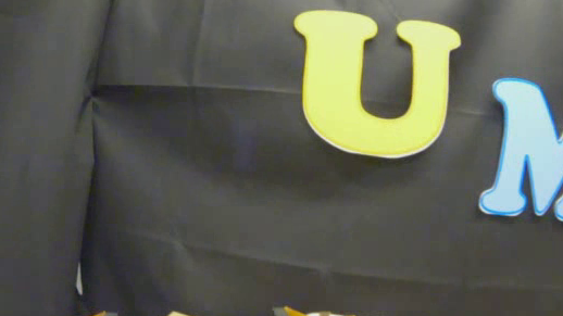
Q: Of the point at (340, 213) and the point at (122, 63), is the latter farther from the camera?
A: Yes.
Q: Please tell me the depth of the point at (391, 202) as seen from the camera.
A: 70.3 cm.
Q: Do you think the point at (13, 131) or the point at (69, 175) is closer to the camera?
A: The point at (13, 131).
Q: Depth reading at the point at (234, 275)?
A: 78.8 cm.
